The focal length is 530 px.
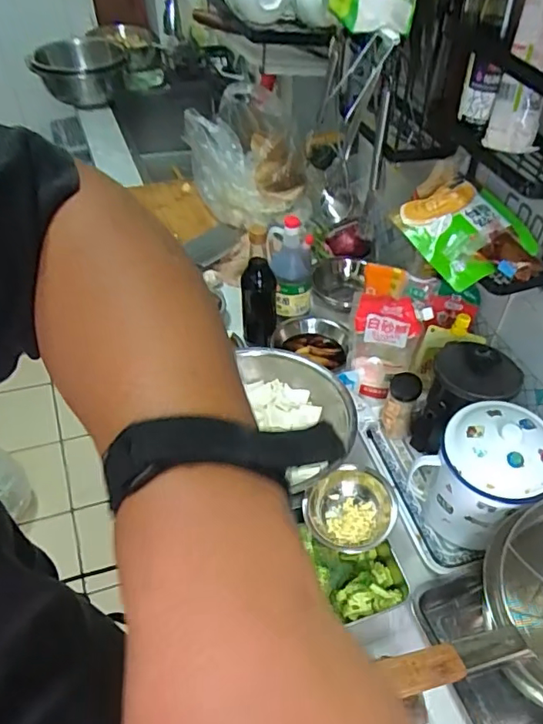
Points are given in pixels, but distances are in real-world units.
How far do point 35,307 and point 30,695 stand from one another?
7.55 inches

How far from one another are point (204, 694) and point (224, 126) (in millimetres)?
1416

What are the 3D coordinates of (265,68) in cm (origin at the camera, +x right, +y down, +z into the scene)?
(0.1, -56.3, 121.9)

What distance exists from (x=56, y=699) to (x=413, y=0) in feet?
3.291

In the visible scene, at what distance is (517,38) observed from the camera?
0.712 m

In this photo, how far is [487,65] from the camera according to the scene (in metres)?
0.746

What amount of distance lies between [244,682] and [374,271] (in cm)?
97.5

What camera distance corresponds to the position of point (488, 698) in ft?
1.990

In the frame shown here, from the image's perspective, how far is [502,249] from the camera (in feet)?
2.612

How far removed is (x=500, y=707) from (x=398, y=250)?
0.935 m

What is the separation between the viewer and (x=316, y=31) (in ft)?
3.773

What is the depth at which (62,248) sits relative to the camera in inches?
10.57

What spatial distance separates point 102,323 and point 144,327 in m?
0.019

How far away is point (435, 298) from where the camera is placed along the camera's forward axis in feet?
3.243

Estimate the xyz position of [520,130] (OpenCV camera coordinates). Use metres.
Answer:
(0.346, -0.303, 0.774)

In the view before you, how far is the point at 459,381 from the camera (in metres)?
0.809

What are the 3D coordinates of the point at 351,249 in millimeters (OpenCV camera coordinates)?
(192, -237, 1278)

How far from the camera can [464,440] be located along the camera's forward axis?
28.06 inches
